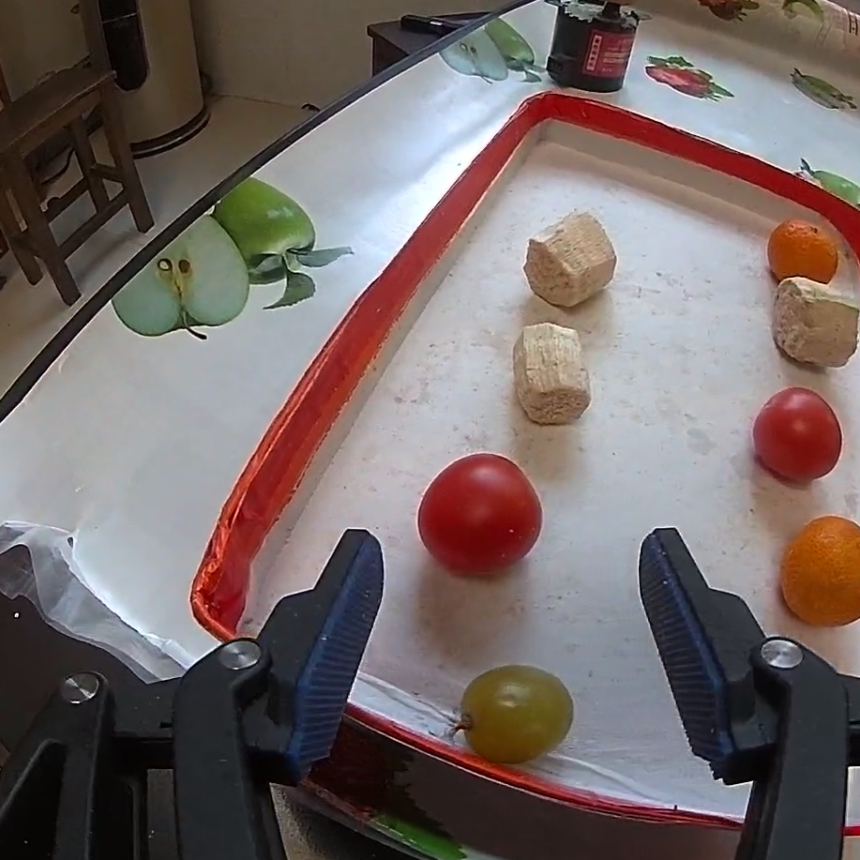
(1) If the red tomato near column 478, row 511 and the green fruit near column 264, row 223 were accidentally swapped, on which side of the red tomato near column 478, row 511 would the green fruit near column 264, row 223 then be, left or right?
a: right b: left
Solution: a: right
(2) Suppose two copies of the small orange near column 801, row 248 slid sideways at the same speed in opposite directions. Which way, right or left, is the one that exits the photo first going?
a: left b: right
Solution: b: right
(3) If depth keying removed only the more distant of the green fruit near column 264, row 223 and the red tomato near column 478, row 511, would the red tomato near column 478, row 511 stay in the picture?
a: yes b: no
Solution: a: yes
(4) Would it be incorrect to say the small orange near column 801, row 248 sits farther from the lens than the red tomato near column 478, row 511?
a: yes b: no
Solution: b: no
(5) A graduated filter darkens the photo progressively toward its top edge. Which of the red tomato near column 478, row 511 or the small orange near column 801, row 248 gets darkened more?
a: the small orange b: the red tomato
Solution: a: the small orange
(6) After turning the image 90 degrees clockwise, is the small orange near column 801, row 248 above or below the red tomato near column 478, row 511?
a: above b: below
Solution: b: below
